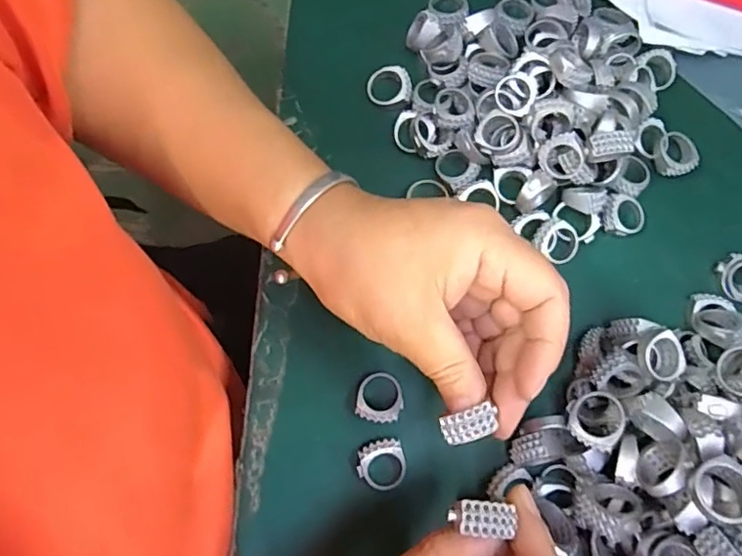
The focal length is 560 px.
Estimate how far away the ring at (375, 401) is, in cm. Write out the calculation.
Edges: (378, 371), (378, 424)
Real size ~ 2.6 cm
Size in the image = 424 - 371 = 53 px
Depth = focal length * real size / size in the image = 560 * 2.6 / 53 = 27.5 cm
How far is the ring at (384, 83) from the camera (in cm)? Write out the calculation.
Edges: (365, 86), (412, 86)
Real size ~ 2.7 cm
Size in the image = 412 - 365 = 47 px
Depth = focal length * real size / size in the image = 560 * 2.7 / 47 = 32.2 cm
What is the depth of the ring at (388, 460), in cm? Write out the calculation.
Edges: (381, 438), (381, 492)
Real size ~ 2.6 cm
Size in the image = 492 - 438 = 54 px
Depth = focal length * real size / size in the image = 560 * 2.6 / 54 = 27.0 cm
